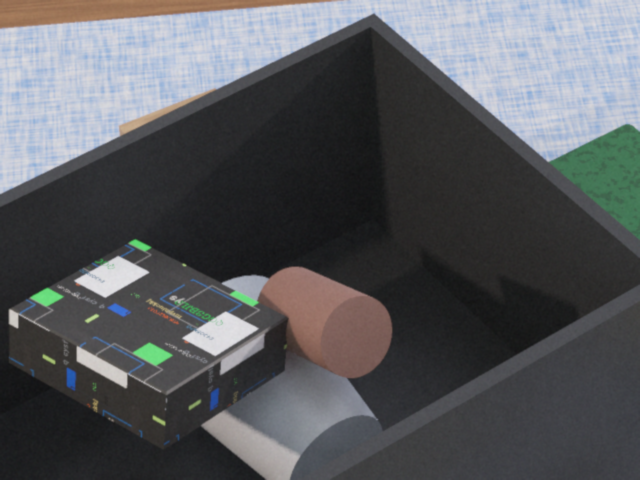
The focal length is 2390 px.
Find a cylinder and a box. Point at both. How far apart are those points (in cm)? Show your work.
Cylinder: at (329, 321), depth ≈ 92.8 cm
Box: at (148, 342), depth ≈ 92.4 cm
Gap across the image ≈ 7.0 cm
Depth gap = 92.8 − 92.4 = 0.4 cm
Straight-line distance = √(gap across the image² + depth gap²) = √(7.0² + 0.4²) = 7.0 cm
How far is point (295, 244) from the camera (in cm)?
109.5
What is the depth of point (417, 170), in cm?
106.0
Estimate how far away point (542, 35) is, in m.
1.215
